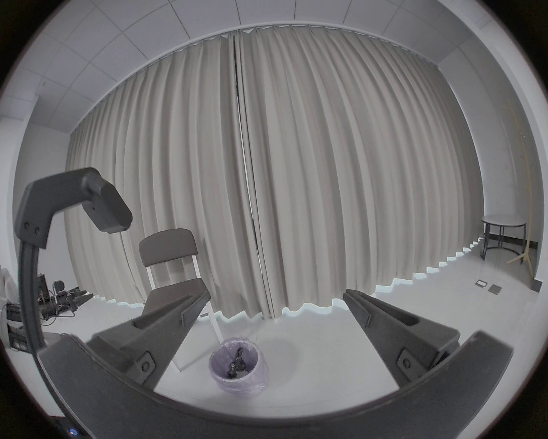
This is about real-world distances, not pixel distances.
how far away is the spot at (x=346, y=157) from the spot at (x=327, y=339)
Answer in a sentence. As the crow flies, the spot at (x=327, y=339) to the spot at (x=346, y=157) is 1.247 m.
I'm trying to tell which is farther from the camera, the spot at (x=327, y=339) or the spot at (x=303, y=106). Answer in a sentence. From the camera's viewpoint, the farther of the spot at (x=327, y=339) and the spot at (x=303, y=106) is the spot at (x=303, y=106).
Range to the spot at (x=277, y=229)? Answer in a sentence. From the viewpoint of this photo, the spot at (x=277, y=229) is 1.061 m away.
I'd like the distance from the camera to the spot at (x=346, y=157). Answer in a sentence. Relative to the camera, the spot at (x=346, y=157) sits at a depth of 0.977 m.
If I drew a straight line from the spot at (x=277, y=229) to the spot at (x=240, y=336), how long would it be? Answer in a sentence. A straight line from the spot at (x=277, y=229) to the spot at (x=240, y=336) would be 0.817 m long.
From the camera, how far is the spot at (x=189, y=289)? Answer in a sentence. Seen from the camera, the spot at (x=189, y=289) lies at a depth of 0.768 m.
From the viewpoint of this shot, is the spot at (x=246, y=183) under 2.2 m away? Return a boolean. true
What's the z-distance of the spot at (x=240, y=336) from the camera? Answer in a sentence. The depth at the spot at (x=240, y=336) is 0.863 m.
